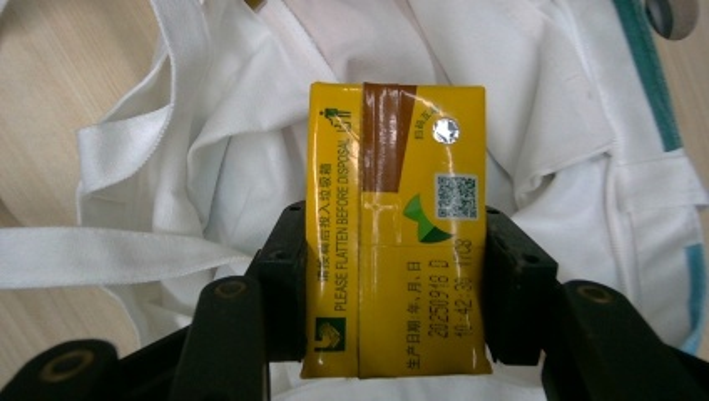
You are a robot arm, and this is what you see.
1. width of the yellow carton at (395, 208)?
About 1.6 inches.
